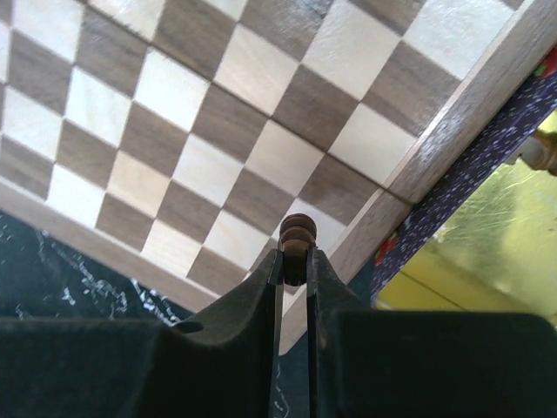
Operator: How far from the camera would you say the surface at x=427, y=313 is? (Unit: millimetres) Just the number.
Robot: 33
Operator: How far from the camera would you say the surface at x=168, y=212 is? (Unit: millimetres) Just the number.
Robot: 218
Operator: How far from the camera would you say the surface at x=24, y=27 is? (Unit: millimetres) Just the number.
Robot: 184
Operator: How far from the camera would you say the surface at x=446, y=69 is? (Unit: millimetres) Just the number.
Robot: 148
